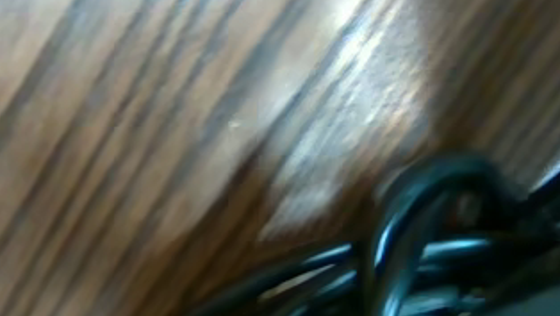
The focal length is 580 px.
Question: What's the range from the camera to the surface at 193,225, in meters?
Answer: Its depth is about 0.112 m.

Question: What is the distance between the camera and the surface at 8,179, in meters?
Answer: Roughly 0.102 m from the viewpoint.

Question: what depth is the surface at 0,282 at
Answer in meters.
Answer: I'd say 0.106 m.

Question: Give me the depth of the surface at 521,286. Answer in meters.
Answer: 0.092 m.

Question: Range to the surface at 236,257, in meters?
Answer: Roughly 0.115 m.

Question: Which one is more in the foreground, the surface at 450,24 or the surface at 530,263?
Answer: The nearer one is the surface at 530,263.

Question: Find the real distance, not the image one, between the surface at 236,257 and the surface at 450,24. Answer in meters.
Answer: My estimate is 0.060 m.

